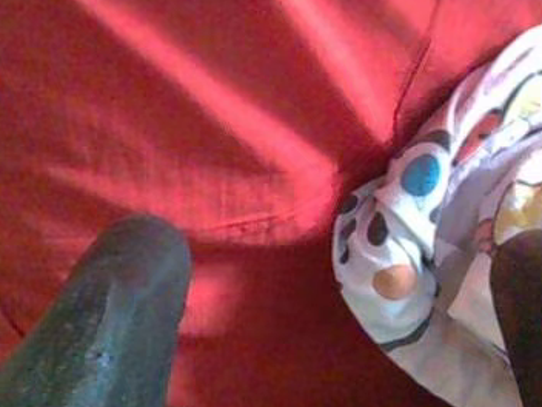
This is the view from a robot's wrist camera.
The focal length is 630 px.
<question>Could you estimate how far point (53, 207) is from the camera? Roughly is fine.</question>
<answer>Around 28 centimeters</answer>
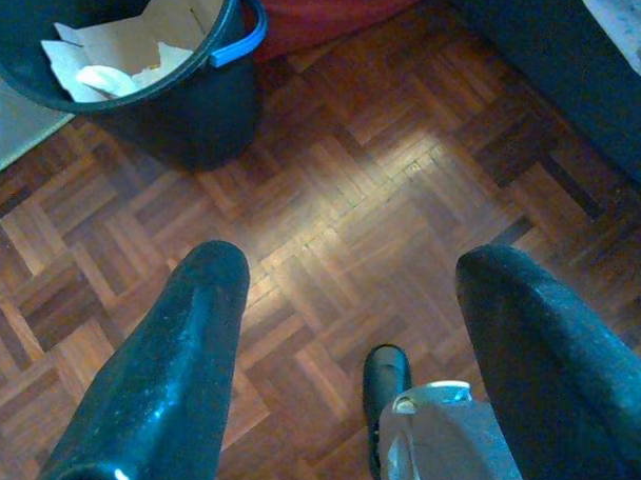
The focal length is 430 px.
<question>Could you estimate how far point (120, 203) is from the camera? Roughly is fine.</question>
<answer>Around 72 centimeters</answer>
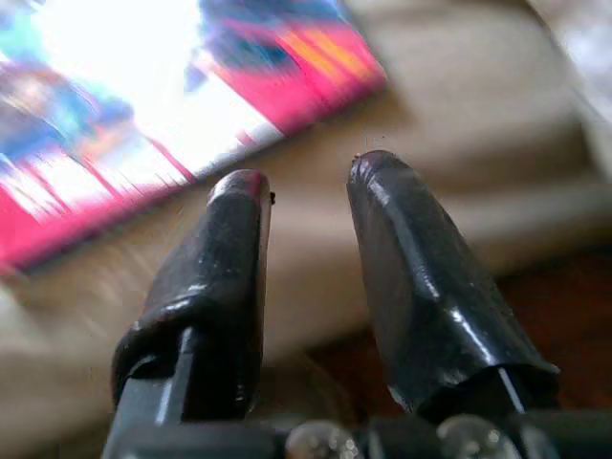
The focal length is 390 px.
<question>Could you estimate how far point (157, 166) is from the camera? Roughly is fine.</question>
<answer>Around 18 centimeters</answer>
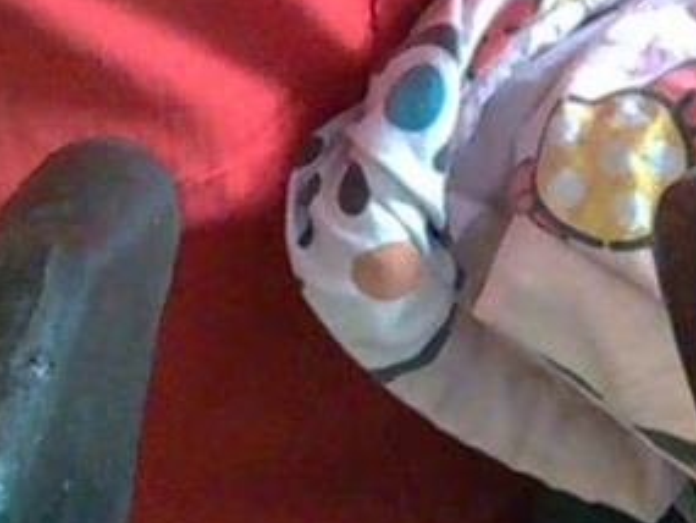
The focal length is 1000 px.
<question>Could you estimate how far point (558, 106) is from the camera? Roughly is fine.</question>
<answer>Around 38 centimeters</answer>
